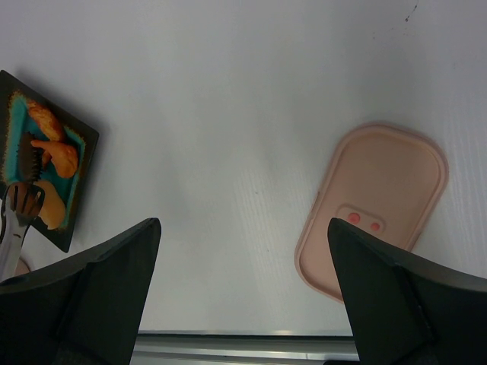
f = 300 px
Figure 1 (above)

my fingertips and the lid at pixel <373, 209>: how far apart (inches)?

The gap is 7.5 in.

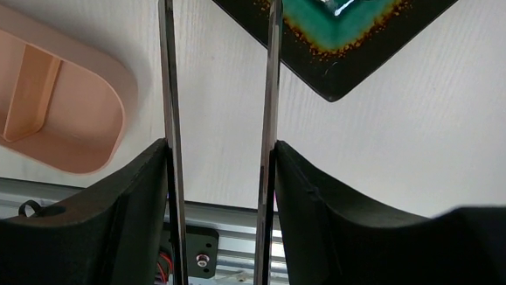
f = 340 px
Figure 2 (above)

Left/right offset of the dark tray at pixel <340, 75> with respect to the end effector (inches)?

3.3 in to the right or so.

